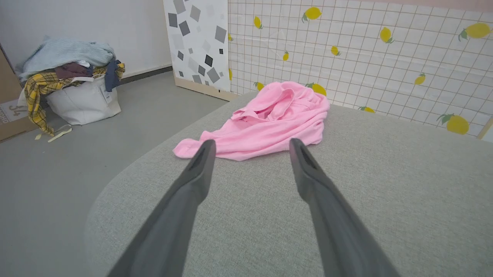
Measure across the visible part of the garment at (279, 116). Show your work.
Actual size: about 24.3 cm
Edge pixels: (201, 134), (329, 105)
Size in pixels = sqrt((329 - 201)^2 + (134 - 105)^2) = 131 px
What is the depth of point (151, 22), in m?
1.583
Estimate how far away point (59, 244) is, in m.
0.524
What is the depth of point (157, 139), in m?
0.962
